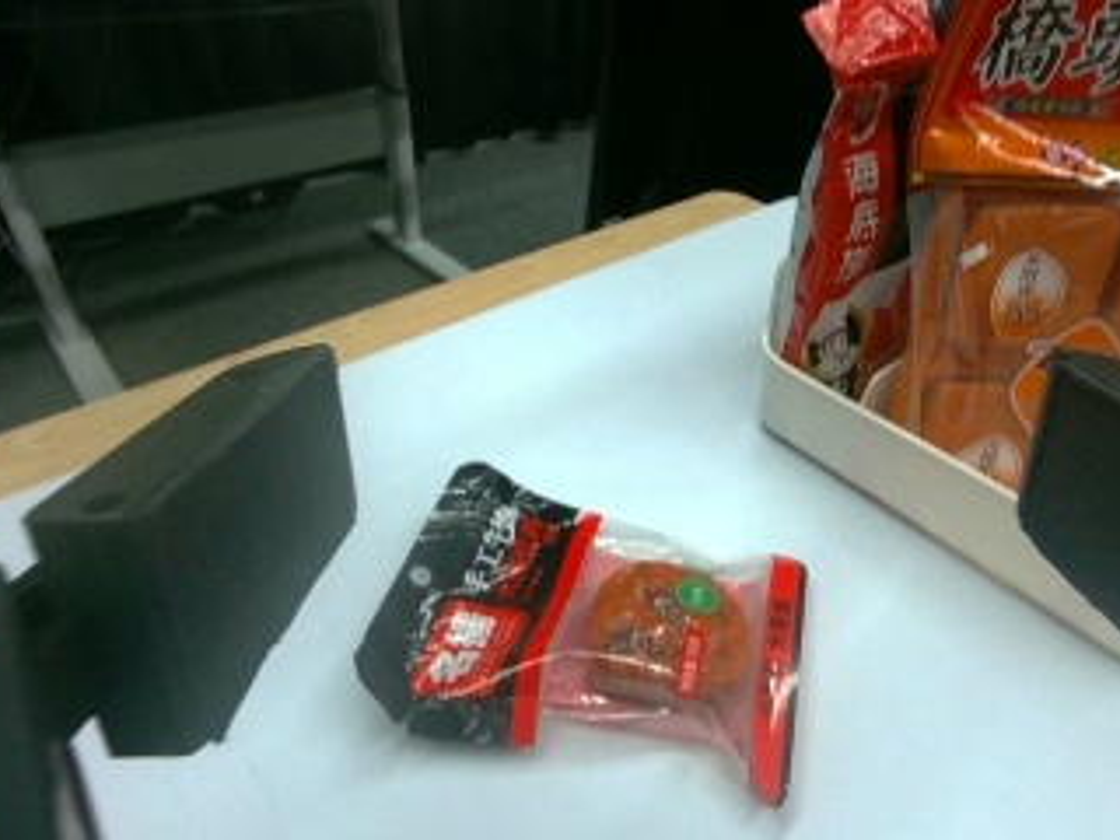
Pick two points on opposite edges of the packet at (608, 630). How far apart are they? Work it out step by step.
True size ≈ 15.1 cm
Edges: (393, 588), (795, 668)
Apparent size = √((795 - 393)² + (668 - 588)²) = 410 px
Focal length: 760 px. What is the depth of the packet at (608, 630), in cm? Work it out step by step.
Distance = focal length · true size / apparent size = 760 · 15.1 / 410 = 28.0 cm
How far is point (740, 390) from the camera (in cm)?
43.3
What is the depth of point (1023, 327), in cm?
31.0
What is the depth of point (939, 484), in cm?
32.5
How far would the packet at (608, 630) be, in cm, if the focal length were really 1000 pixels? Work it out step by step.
Distance = focal length · true size / apparent size = 1000 · 15.1 / 410 = 36.8 cm
